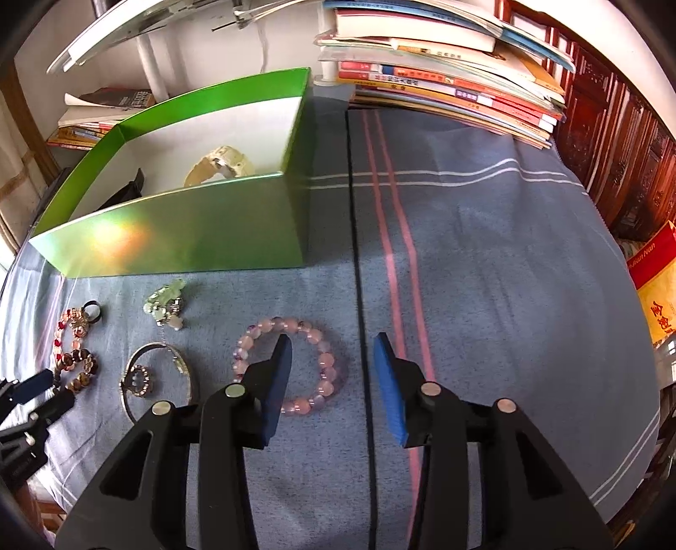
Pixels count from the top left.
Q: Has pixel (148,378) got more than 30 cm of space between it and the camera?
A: No
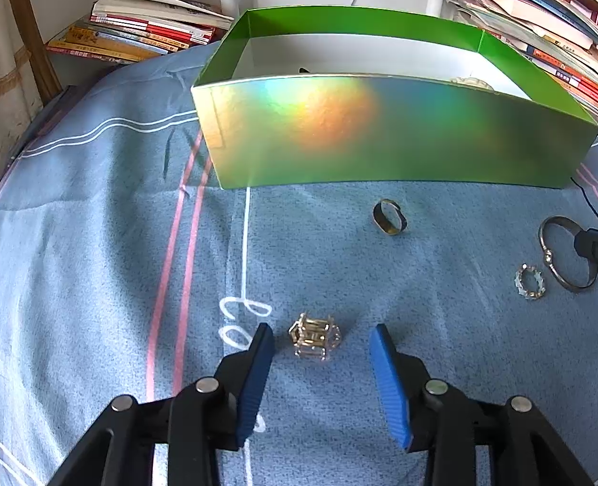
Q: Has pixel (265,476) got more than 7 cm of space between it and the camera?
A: Yes
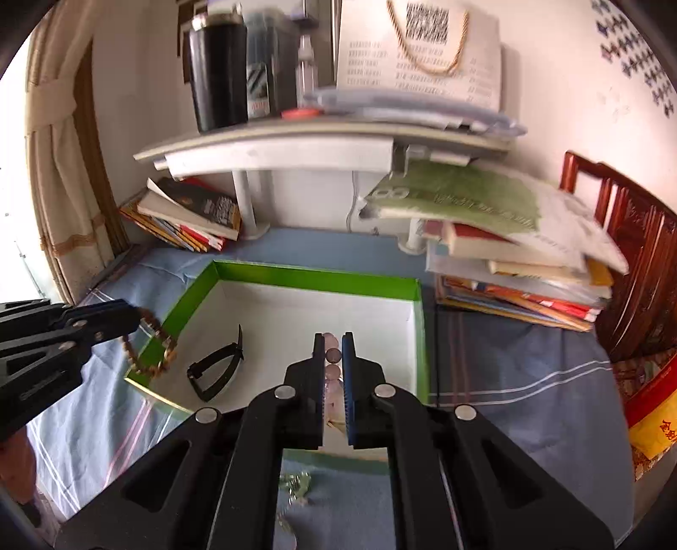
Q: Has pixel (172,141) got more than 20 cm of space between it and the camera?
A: Yes
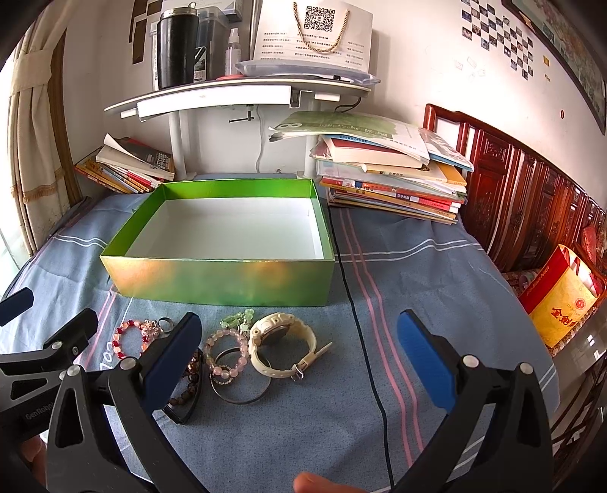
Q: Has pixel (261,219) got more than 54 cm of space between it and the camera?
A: No
